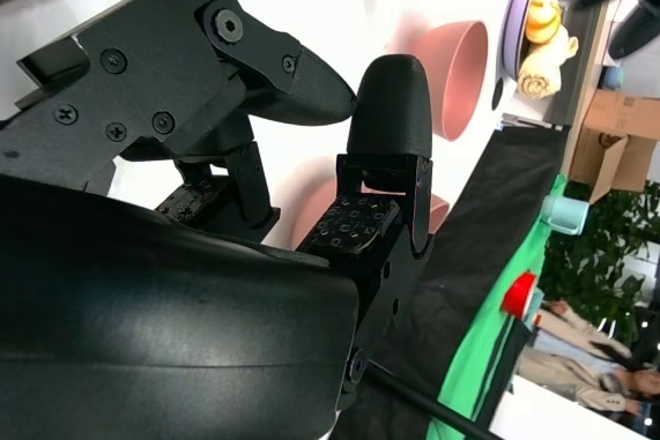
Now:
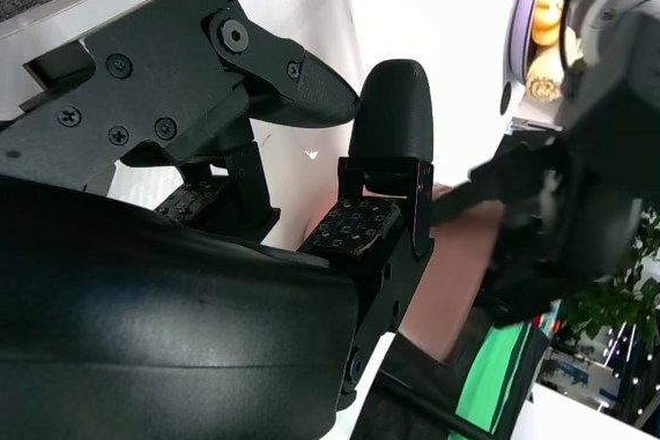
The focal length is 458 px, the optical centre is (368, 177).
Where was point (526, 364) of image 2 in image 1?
[507, 356]
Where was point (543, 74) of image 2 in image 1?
[535, 71]
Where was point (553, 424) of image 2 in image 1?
[531, 415]
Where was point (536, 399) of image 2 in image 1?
[516, 390]
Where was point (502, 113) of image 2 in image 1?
[493, 109]
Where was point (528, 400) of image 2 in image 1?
[508, 390]
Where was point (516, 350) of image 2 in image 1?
[498, 342]
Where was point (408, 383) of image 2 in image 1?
[392, 371]
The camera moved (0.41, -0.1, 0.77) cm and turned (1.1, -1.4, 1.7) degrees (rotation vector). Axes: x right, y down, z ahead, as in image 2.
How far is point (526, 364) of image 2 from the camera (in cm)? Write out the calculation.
In image 1: (507, 356)
Lens distortion: small
With the camera's turn undone = (507, 356) rotated by (-1.1, 1.4, -1.7) degrees = (526, 363)
Disparity in y = 363 - 364 = -1 px, too small to triangulate
Estimated depth: about 120.5 cm
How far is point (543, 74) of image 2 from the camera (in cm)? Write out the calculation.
In image 1: (535, 71)
Lens distortion: small
With the camera's turn undone = (535, 71) rotated by (-1.1, 1.4, -1.7) degrees = (544, 74)
Disparity in x = 544 - 543 = 1 px, too small to triangulate
Estimated depth: about 66.8 cm
